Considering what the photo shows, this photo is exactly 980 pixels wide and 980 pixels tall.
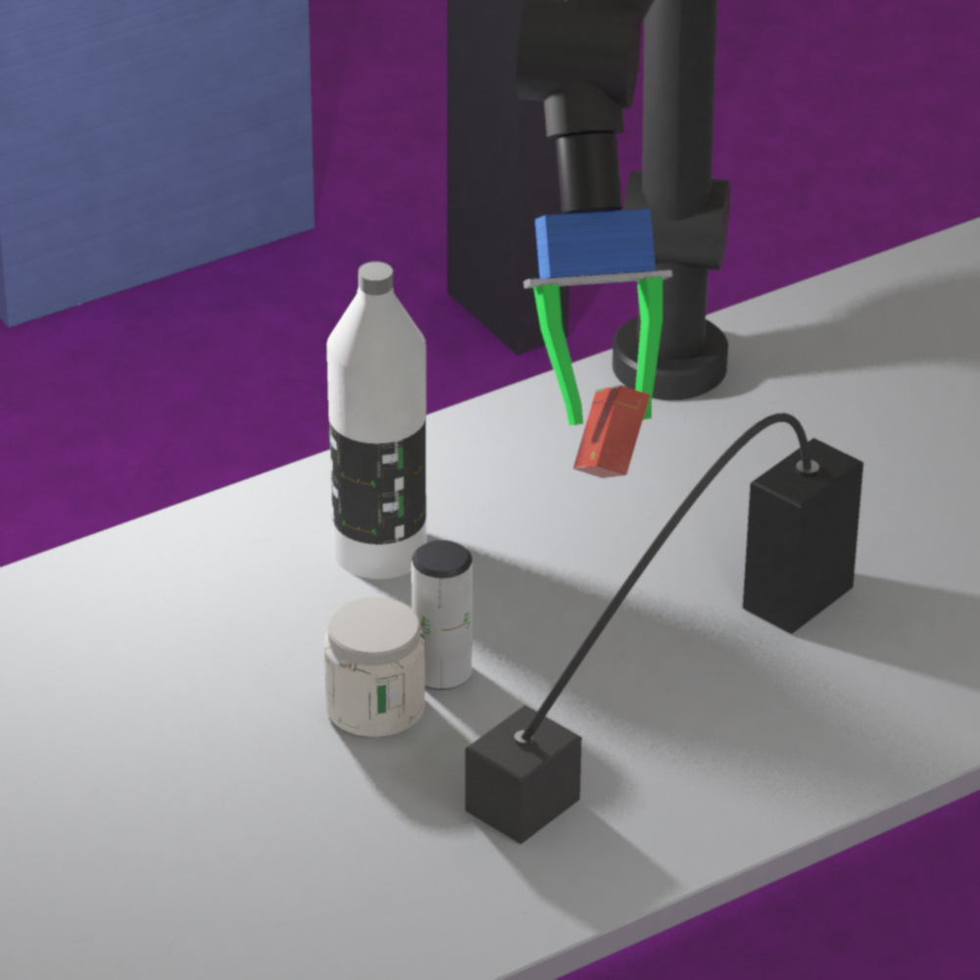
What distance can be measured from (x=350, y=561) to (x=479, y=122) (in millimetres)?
1489

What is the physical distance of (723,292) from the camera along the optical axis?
493.0 cm

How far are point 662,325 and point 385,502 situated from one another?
411mm

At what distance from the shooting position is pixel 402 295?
4919mm

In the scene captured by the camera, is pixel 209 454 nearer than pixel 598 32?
No

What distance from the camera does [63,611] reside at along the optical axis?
10.680 feet

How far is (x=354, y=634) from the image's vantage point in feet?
10.095

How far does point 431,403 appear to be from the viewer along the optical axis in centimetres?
471.1

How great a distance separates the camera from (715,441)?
347.5 centimetres

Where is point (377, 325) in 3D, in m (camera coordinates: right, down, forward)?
(-0.099, -0.145, 3.152)

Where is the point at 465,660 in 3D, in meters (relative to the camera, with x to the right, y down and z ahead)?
(-0.022, 0.151, 3.154)

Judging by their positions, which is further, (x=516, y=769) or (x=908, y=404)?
(x=908, y=404)

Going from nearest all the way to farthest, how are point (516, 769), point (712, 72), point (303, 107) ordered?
point (516, 769) < point (712, 72) < point (303, 107)

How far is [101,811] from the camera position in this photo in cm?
303.5

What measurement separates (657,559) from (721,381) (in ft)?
0.967

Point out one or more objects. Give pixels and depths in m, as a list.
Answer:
- can (444, 611): 3.109 m
- bottle (377, 431): 3.197 m

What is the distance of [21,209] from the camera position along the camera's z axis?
15.586ft

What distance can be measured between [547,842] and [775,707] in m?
0.272
